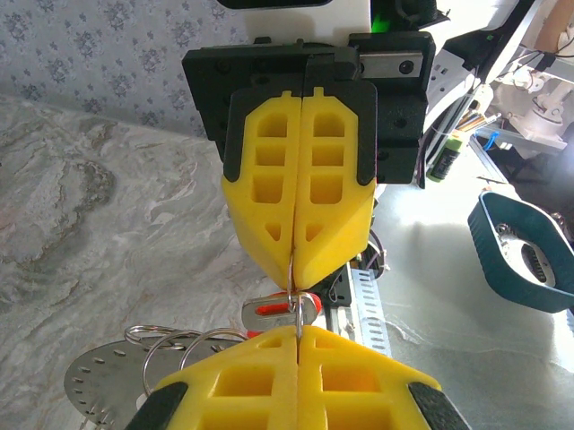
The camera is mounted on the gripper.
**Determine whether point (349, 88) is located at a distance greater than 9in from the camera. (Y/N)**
N

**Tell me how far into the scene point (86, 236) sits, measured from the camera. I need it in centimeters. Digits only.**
46.3

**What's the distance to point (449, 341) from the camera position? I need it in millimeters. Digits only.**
496

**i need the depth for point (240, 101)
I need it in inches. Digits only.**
5.0

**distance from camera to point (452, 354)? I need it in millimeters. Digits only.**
481

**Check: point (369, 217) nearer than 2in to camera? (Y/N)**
N

